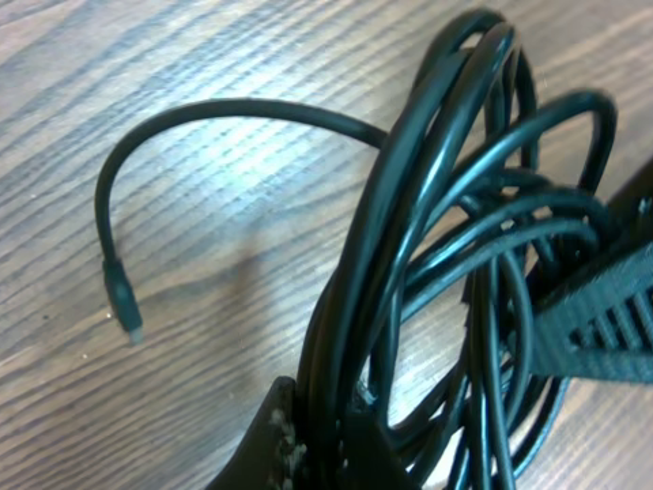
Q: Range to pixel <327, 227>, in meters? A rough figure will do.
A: 0.22
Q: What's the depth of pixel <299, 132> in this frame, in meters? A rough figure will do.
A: 0.21
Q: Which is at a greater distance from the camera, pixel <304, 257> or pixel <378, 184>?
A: pixel <304, 257>
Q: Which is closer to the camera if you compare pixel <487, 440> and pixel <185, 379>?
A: pixel <487, 440>
